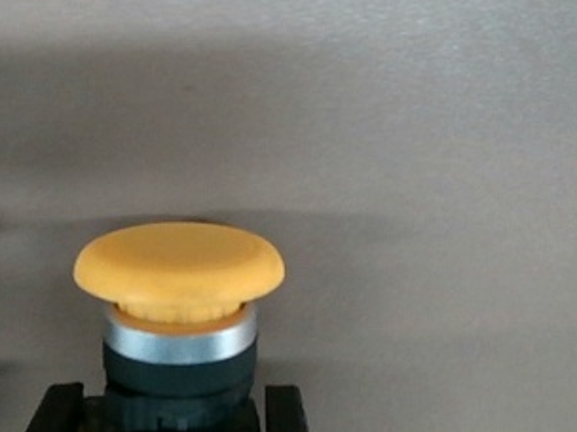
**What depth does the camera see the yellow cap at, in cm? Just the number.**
12.9

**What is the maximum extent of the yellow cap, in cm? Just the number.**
3.8

